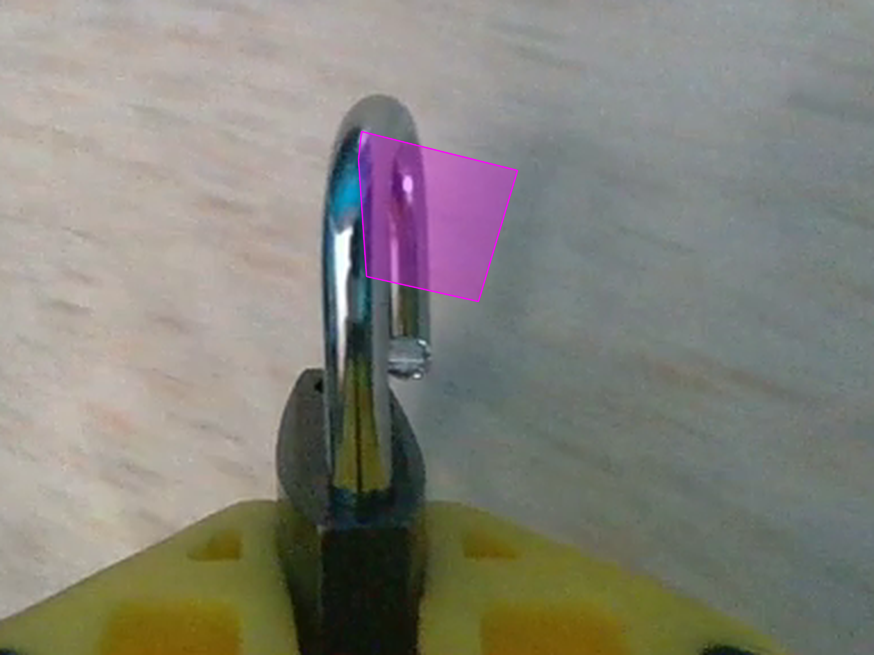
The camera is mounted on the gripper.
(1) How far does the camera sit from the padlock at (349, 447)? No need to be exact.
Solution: It's 7 cm away.
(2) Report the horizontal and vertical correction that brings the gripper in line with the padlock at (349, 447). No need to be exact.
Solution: Roughly 0 cm left and 2 cm up.
